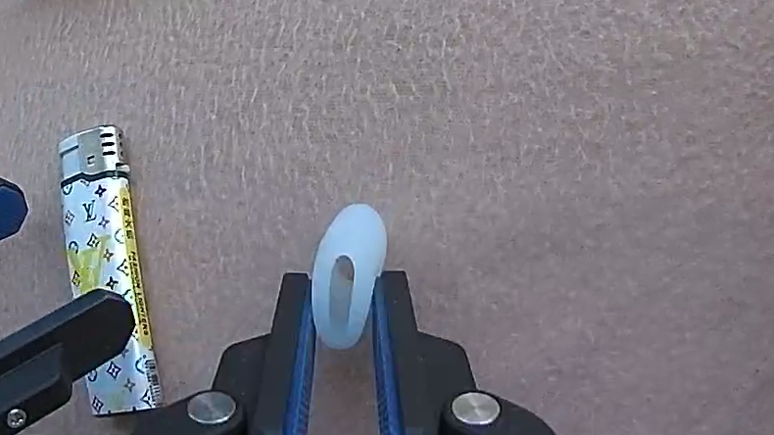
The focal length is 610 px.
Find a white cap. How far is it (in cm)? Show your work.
Position in the image: (346, 274)
Edge pixels: (313, 266), (375, 285)
Size in the image = √((375 − 313)² + (285 − 266)²) = 65 px
Actual size ≈ 1.3 cm
Depth = focal length × actual size / size in the image = 610 × 1.3 / 65 = 12.2 cm
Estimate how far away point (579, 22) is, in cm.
13.7
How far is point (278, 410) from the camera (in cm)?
8.0
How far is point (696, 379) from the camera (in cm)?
10.8
